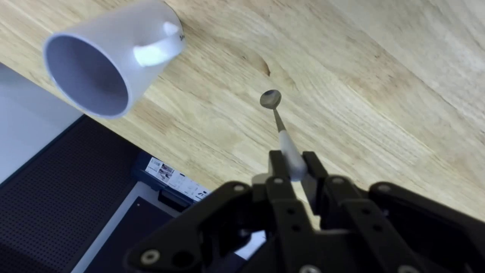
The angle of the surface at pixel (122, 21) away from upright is 5°.
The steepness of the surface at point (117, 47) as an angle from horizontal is 88°.
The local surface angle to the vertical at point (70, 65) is 10°.
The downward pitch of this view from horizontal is 46°.
